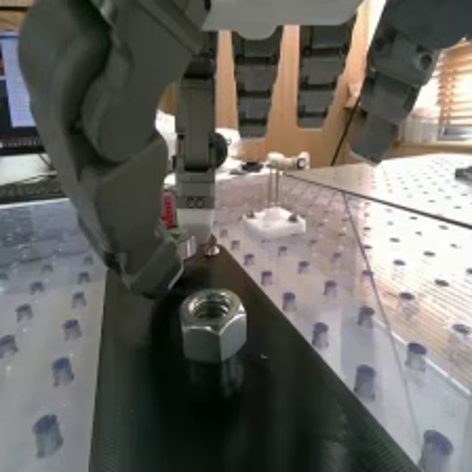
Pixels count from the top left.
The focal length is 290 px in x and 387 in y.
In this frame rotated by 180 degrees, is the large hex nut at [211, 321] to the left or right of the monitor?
left
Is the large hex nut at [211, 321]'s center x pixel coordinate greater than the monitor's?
yes
